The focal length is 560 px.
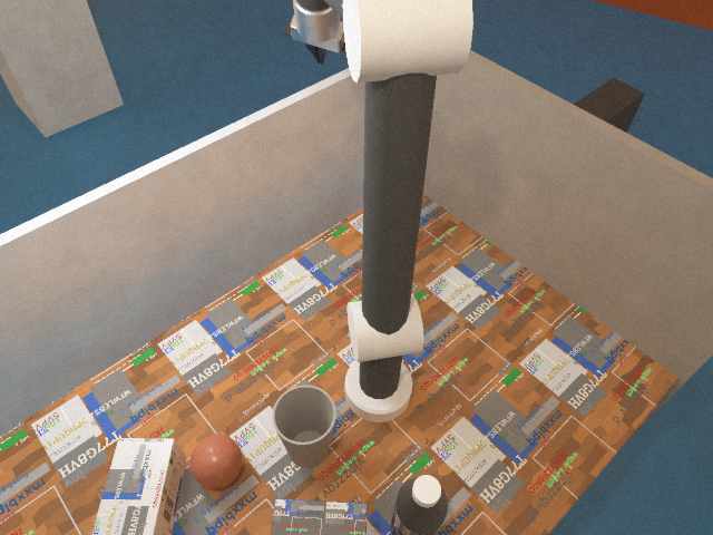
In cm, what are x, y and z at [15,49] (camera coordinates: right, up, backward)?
(-117.8, 75.1, -194.0)

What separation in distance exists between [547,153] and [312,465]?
1.820ft

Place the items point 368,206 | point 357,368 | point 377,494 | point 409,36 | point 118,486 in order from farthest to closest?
point 357,368, point 377,494, point 118,486, point 368,206, point 409,36

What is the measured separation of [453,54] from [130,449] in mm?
599

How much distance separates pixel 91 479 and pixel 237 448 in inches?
8.06

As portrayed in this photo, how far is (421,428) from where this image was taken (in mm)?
803

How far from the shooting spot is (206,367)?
85.9cm

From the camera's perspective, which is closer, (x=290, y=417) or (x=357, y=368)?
(x=290, y=417)

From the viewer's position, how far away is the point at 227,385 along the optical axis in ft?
2.76

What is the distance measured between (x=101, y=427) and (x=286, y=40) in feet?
7.55

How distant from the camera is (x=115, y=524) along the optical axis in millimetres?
648

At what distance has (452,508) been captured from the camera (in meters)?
0.73

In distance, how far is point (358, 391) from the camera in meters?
0.80

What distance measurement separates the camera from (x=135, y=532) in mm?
643

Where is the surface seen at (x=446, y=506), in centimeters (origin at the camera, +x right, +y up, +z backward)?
(10.0, -26.6, -62.7)

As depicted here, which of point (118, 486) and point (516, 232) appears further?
point (516, 232)

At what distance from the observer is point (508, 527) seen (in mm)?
721

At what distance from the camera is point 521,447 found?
787mm

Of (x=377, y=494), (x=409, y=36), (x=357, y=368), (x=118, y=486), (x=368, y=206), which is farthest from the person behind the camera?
(x=357, y=368)

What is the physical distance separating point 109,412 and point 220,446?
0.675ft

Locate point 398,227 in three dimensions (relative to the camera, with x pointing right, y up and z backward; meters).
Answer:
(0.040, 0.038, -0.537)

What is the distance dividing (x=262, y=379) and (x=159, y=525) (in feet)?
0.81

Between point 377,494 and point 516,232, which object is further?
point 516,232
